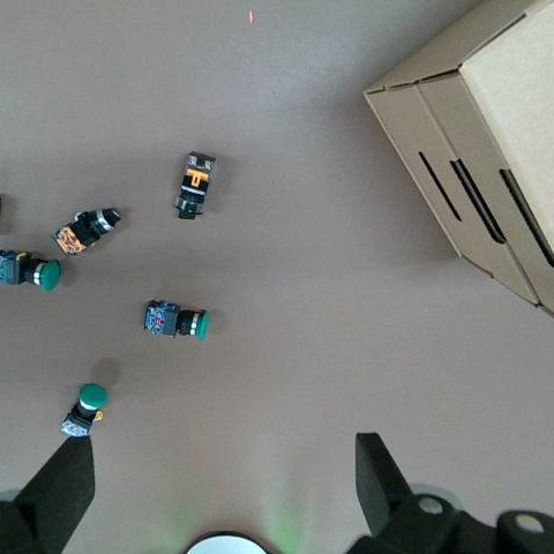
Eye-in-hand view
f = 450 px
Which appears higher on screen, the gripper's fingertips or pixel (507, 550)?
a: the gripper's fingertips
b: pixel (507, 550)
a
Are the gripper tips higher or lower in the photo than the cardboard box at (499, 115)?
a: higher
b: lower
b
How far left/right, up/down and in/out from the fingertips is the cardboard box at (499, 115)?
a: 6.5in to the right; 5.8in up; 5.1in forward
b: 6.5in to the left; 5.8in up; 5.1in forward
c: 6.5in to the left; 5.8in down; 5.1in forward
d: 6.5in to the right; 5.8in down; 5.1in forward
a
